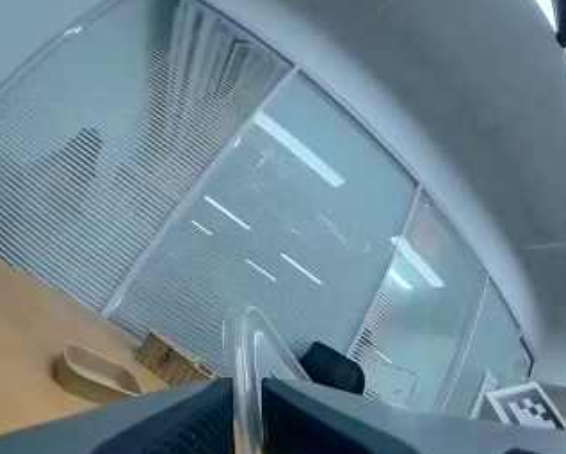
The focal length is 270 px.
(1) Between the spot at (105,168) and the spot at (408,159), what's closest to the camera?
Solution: spot at (105,168)
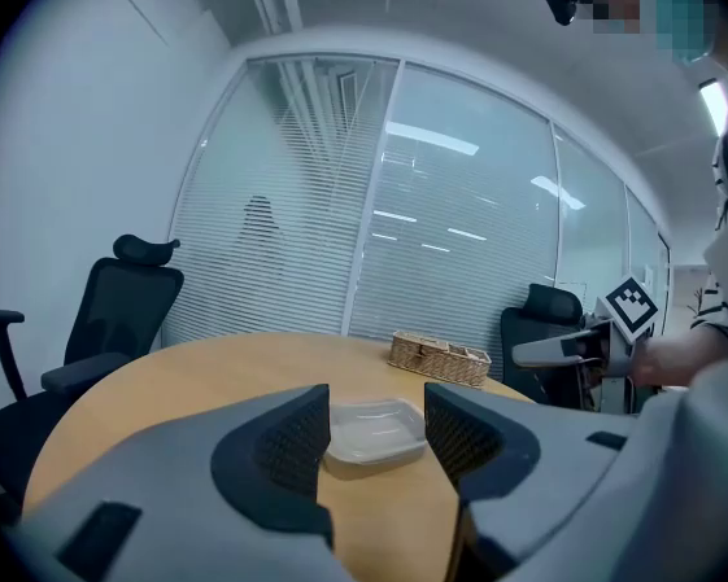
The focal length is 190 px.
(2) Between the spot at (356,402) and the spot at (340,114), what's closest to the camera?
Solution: spot at (356,402)
